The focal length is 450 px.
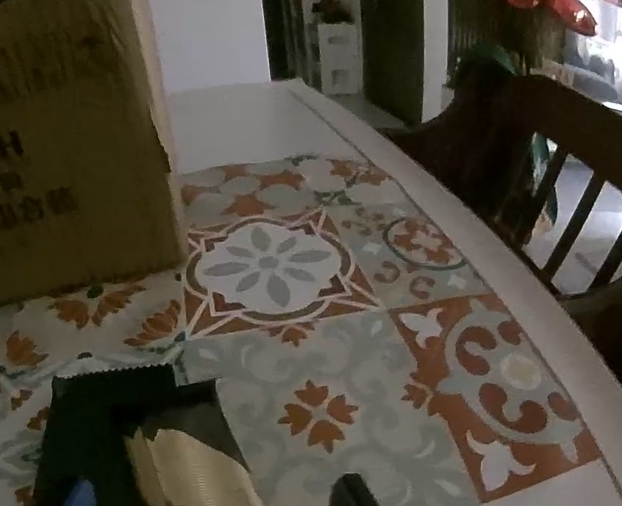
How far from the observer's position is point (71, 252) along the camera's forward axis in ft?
0.664

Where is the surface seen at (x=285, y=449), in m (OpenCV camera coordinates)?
(-0.007, 0.065, 0.142)

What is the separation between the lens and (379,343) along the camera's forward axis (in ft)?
0.612

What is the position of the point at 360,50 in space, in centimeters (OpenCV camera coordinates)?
(44.2, -156.9, 325.4)

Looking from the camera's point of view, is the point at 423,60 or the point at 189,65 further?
the point at 423,60

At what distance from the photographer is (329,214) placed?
0.912ft

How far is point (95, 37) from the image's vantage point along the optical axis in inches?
6.03

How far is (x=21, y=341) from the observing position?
0.183 m

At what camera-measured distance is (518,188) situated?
50.3 cm

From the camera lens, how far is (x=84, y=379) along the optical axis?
151mm

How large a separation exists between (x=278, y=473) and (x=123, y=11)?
7.19 inches

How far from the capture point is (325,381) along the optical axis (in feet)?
0.553

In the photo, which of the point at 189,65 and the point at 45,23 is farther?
the point at 189,65

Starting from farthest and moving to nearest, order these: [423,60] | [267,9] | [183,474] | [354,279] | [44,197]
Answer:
[267,9]
[423,60]
[354,279]
[44,197]
[183,474]

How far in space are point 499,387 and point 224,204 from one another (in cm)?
19.8

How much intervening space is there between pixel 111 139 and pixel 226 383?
0.377 feet

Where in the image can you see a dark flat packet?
[95, 470]

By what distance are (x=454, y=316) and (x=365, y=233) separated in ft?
0.255

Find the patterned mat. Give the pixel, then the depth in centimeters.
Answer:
(279, 271), 22.8 centimeters

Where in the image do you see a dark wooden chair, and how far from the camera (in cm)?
(573, 183), 220.3 cm
